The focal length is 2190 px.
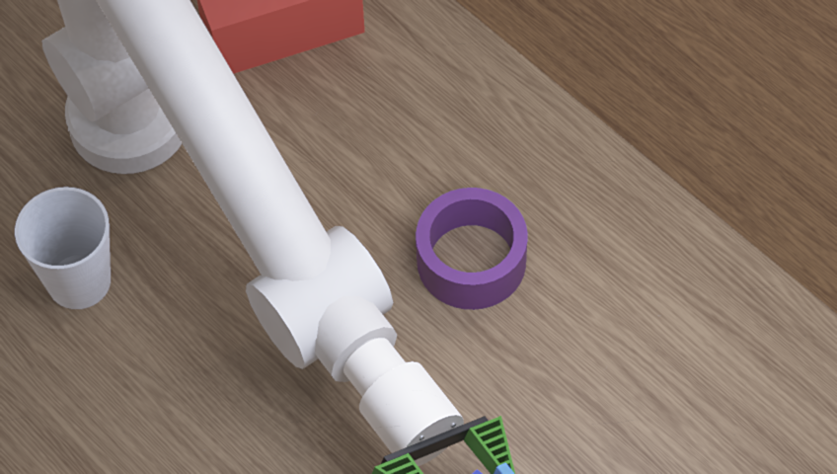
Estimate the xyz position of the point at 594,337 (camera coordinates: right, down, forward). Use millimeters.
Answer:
(159, 90, 1976)

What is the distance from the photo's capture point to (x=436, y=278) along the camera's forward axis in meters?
1.964

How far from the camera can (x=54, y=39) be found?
6.419 ft

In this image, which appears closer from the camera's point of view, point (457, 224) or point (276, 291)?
point (276, 291)

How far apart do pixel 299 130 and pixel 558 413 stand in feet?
1.248

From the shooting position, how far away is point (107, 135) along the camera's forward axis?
6.725 ft

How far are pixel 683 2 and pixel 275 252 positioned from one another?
1593 mm

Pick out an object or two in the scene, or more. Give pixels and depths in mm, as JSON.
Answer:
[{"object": "cup", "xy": [64, 241], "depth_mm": 2003}]

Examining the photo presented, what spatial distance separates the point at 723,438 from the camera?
6.313 feet

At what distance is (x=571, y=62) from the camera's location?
3257 millimetres

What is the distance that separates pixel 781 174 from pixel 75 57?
4.819 ft

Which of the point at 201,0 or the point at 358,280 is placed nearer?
the point at 358,280

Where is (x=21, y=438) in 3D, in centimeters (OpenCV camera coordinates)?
(-35.1, 17.8, 193.7)

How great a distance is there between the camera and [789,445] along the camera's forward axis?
1.920 m

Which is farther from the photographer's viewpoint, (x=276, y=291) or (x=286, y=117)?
(x=286, y=117)

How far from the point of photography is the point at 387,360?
1.835 meters

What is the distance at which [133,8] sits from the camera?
1776mm

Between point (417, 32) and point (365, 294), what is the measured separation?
375mm
